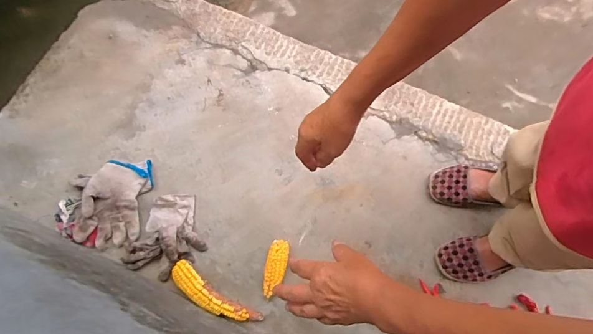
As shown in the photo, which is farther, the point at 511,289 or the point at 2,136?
the point at 2,136

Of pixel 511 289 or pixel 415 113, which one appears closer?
pixel 511 289

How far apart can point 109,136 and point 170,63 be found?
223 millimetres

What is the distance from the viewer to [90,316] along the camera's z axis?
1.238 ft

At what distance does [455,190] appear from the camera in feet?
2.553

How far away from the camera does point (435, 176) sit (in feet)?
2.632

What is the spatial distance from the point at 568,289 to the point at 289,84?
729mm

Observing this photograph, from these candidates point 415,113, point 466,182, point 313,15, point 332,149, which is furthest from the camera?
point 313,15

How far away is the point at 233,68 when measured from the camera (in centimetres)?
89.9

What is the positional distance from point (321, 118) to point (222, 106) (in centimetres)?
50.3

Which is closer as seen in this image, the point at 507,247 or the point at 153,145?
the point at 507,247

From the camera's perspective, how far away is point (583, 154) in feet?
1.347

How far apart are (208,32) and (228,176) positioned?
379mm

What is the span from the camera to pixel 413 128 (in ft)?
2.829

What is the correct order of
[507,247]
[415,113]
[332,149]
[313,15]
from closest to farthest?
1. [332,149]
2. [507,247]
3. [415,113]
4. [313,15]

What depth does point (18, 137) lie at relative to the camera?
2.754 feet

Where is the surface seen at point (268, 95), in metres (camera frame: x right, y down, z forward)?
(-0.067, -0.170, 0.881)

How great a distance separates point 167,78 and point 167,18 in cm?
18.2

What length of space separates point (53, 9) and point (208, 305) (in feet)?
5.115

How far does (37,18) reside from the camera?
1.574m

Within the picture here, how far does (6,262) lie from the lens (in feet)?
1.397

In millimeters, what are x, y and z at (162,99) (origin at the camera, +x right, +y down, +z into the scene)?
(-314, -159, 874)

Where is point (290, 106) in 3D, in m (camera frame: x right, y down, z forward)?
(-0.014, -0.142, 0.869)
